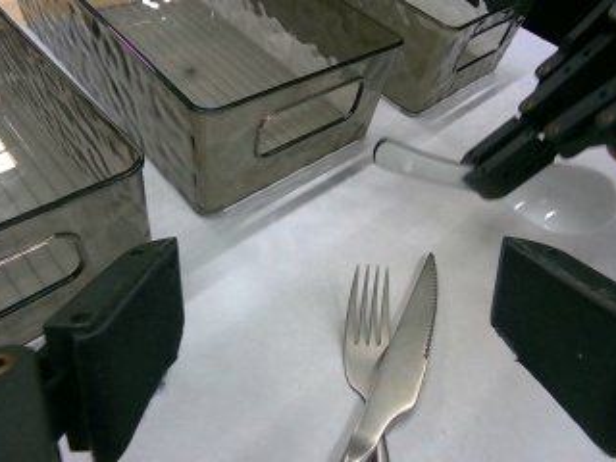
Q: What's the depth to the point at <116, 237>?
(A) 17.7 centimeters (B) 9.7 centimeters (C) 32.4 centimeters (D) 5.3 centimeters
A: (A)
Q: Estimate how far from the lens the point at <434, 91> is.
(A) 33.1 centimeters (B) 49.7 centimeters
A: (A)
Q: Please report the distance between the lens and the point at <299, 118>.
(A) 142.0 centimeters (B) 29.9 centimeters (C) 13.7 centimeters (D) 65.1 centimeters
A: (B)
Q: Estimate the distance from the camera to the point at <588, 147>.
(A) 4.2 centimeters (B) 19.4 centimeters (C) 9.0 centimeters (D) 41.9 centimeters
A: (B)
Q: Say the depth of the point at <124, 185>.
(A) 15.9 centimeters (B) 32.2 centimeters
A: (A)
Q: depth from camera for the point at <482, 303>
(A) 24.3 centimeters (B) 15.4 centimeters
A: (A)
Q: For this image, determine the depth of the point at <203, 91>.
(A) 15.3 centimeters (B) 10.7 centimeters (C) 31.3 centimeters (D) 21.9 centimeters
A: (C)
